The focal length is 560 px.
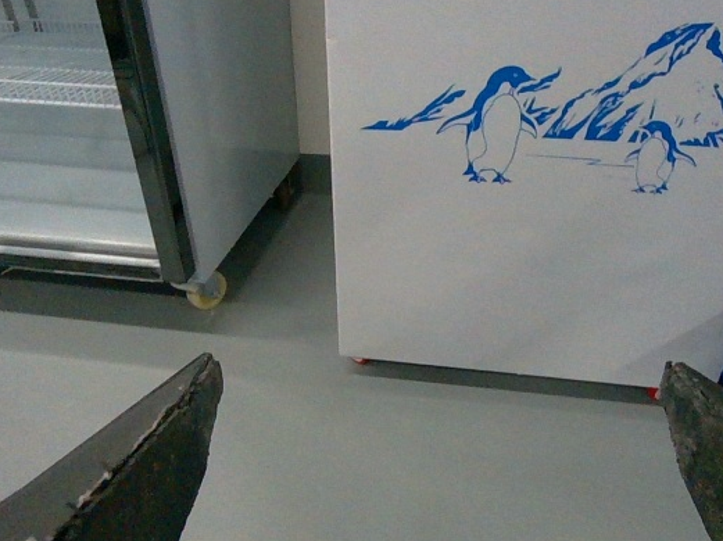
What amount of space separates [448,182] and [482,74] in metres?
0.118

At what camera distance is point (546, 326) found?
2.195ft

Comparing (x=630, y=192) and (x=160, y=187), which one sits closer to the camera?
(x=630, y=192)

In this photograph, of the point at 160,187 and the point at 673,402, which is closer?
the point at 673,402

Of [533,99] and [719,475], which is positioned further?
[533,99]

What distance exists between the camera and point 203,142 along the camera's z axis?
0.783 meters

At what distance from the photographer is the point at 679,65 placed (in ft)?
1.611

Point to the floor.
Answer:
[405,477]

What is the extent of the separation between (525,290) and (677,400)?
58.4 cm

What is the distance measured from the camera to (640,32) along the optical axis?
0.485 meters

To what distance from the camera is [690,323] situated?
25.06 inches

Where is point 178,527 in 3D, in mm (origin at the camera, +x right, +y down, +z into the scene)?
(-28, 40, 88)

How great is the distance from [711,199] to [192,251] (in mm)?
649

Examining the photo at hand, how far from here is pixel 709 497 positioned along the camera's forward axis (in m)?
0.083

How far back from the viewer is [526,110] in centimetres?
54.0

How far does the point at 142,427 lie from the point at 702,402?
85 millimetres

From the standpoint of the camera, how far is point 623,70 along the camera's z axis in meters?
0.503

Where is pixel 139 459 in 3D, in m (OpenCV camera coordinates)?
(-0.029, 0.025, 0.075)
